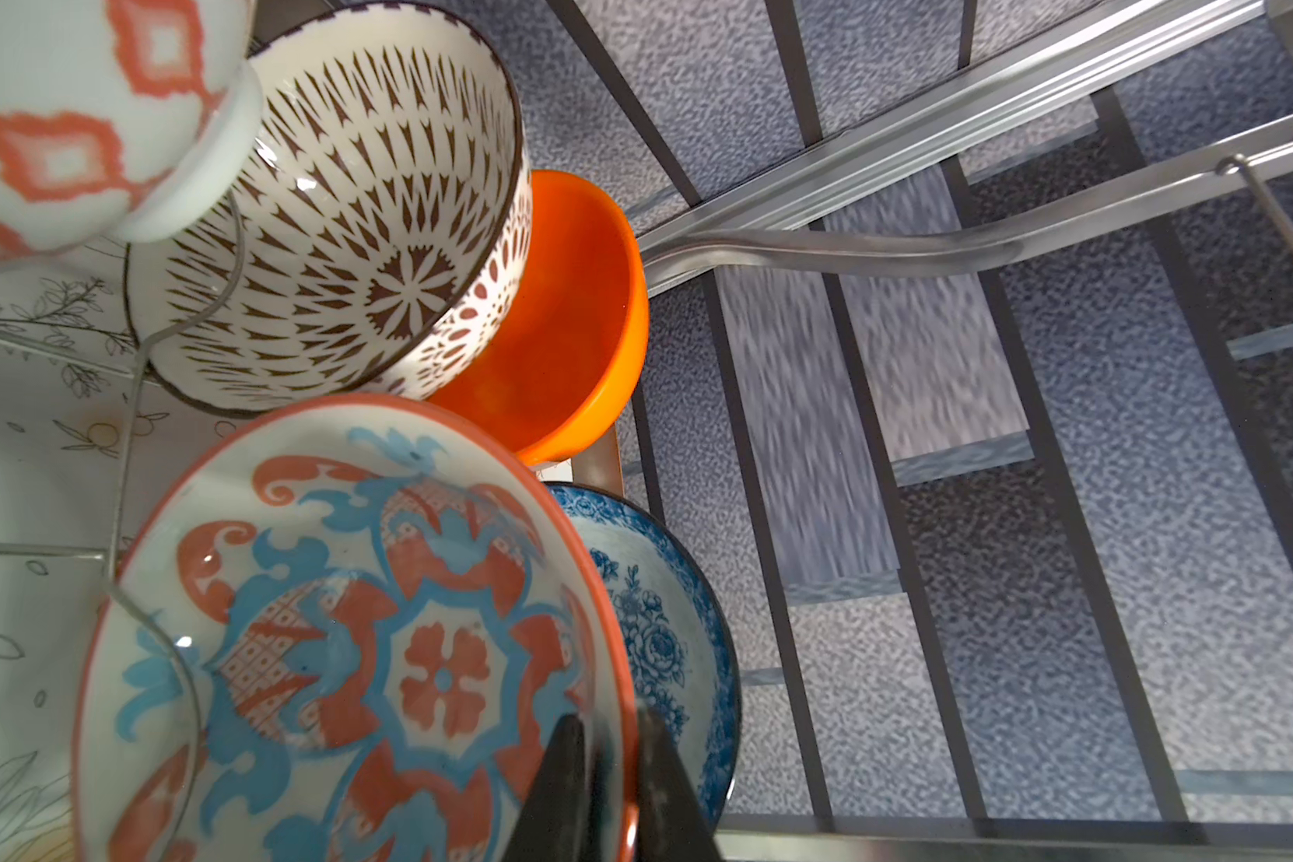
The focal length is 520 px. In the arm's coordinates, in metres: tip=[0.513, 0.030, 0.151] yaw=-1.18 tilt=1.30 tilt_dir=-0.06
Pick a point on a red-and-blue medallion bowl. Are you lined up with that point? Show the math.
Red-and-blue medallion bowl: at (349, 659)
Spot straight below the gripper: (367, 756)
Gap right in the image ≈ -0.009 m
Gap up in the image ≈ 0.019 m
Image right, in the arm's axes = (cos(yaw), sin(yaw)) = (cos(-1.18), sin(-1.18)) = (0.381, -0.925)
Image up, in the arm's axes = (-sin(yaw), cos(yaw)) = (0.925, 0.381)
Move = gap right × image right + gap up × image up = -0.009 × (0.381, -0.925) + 0.019 × (0.925, 0.381) = (0.014, 0.016) m
Target = tip + move = (0.513, 0.030) + (0.014, 0.016) = (0.527, 0.046) m
Length of the move = √(0.014² + 0.016²) = 0.021 m
Lined up (within 0.02 m)? 0.021 ≥ 0.02, so no
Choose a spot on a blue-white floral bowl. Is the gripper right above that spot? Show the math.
Blue-white floral bowl: at (664, 635)
Spot straight below the gripper: (367, 756)
Gap right in the image ≈ 0.079 m
Gap up in the image ≈ 0.039 m
Image right, in the arm's axes = (cos(yaw), sin(yaw)) = (cos(-1.18), sin(-1.18)) = (0.381, -0.925)
Image up, in the arm's axes = (-sin(yaw), cos(yaw)) = (0.925, 0.381)
Move = gap right × image right + gap up × image up = 0.079 × (0.381, -0.925) + 0.039 × (0.925, 0.381) = (0.066, -0.058) m
Target = tip + move = (0.513, 0.030) + (0.066, -0.058) = (0.579, -0.028) m
Length of the move = √(0.066² + (-0.058)²) = 0.088 m
Lined up (within 0.02 m)? 0.088 ≥ 0.02, so no
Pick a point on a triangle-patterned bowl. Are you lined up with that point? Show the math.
Triangle-patterned bowl: at (369, 215)
Spot straight below the gripper: (367, 756)
Gap right in the image ≈ -0.043 m
Gap up in the image ≈ 0.147 m
Image right, in the arm's axes = (cos(yaw), sin(yaw)) = (cos(-1.18), sin(-1.18)) = (0.381, -0.925)
Image up, in the arm's axes = (-sin(yaw), cos(yaw)) = (0.925, 0.381)
Move = gap right × image right + gap up × image up = -0.043 × (0.381, -0.925) + 0.147 × (0.925, 0.381) = (0.120, 0.096) m
Target = tip + move = (0.513, 0.030) + (0.120, 0.096) = (0.633, 0.126) m
Length of the move = √(0.120² + 0.096²) = 0.154 m
Lined up (within 0.02 m)? 0.154 ≥ 0.02, so no
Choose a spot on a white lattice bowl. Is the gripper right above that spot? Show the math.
White lattice bowl: at (11, 110)
Spot straight below the gripper: (367, 756)
Gap right in the image ≈ -0.103 m
Gap up in the image ≈ 0.055 m
Image right, in the arm's axes = (cos(yaw), sin(yaw)) = (cos(-1.18), sin(-1.18)) = (0.381, -0.925)
Image up, in the arm's axes = (-sin(yaw), cos(yaw)) = (0.925, 0.381)
Move = gap right × image right + gap up × image up = -0.103 × (0.381, -0.925) + 0.055 × (0.925, 0.381) = (0.012, 0.116) m
Target = tip + move = (0.513, 0.030) + (0.012, 0.116) = (0.525, 0.146) m
Length of the move = √(0.012² + 0.116²) = 0.117 m
Lined up (within 0.02 m)? 0.117 ≥ 0.02, so no
